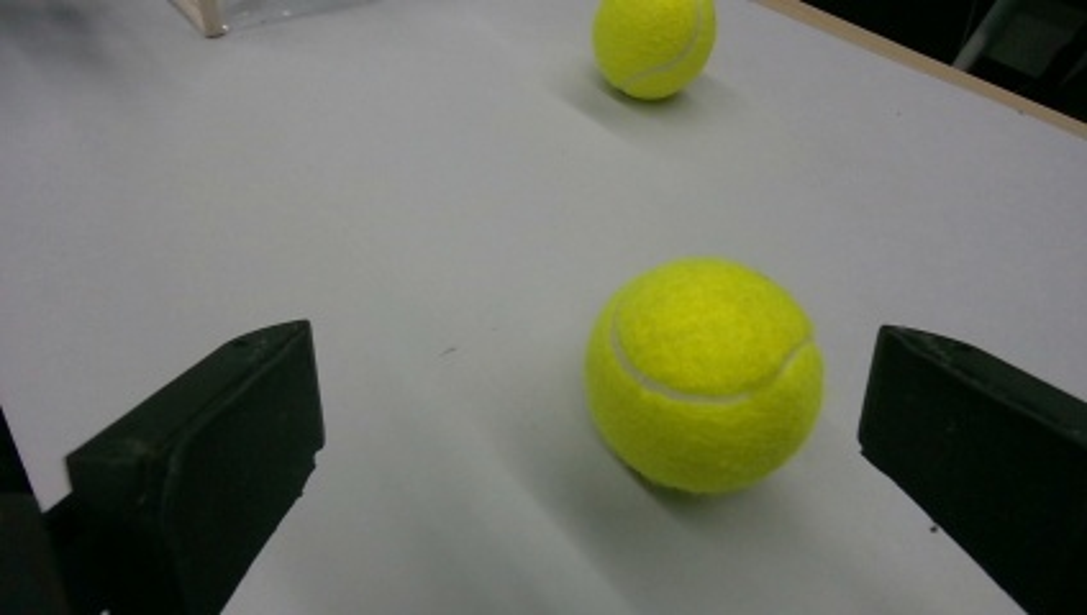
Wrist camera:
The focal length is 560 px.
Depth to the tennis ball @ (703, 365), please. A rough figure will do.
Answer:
The tennis ball @ (703, 365) sits about 131 mm away.
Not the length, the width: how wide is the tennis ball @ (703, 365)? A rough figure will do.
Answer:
It's about 60 mm across.
